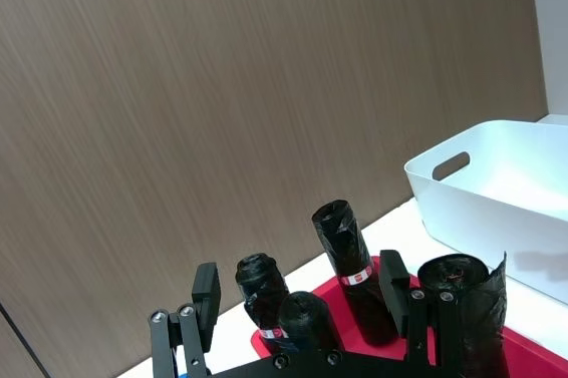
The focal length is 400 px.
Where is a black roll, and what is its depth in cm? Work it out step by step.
Position in the image: (308, 326)
Opposite edges: (285, 332), (330, 315)
Apparent size = √((330 - 285)² + (332 - 315)²) = 48 px
Physical size ≈ 3.5 cm
Depth = focal length × physical size / apparent size = 400 × 3.5 / 48 = 29.2 cm
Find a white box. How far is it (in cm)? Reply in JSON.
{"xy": [474, 215], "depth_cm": 47.1}
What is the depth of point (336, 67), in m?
0.61
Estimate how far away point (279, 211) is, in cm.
59.9
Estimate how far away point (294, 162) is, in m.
0.60
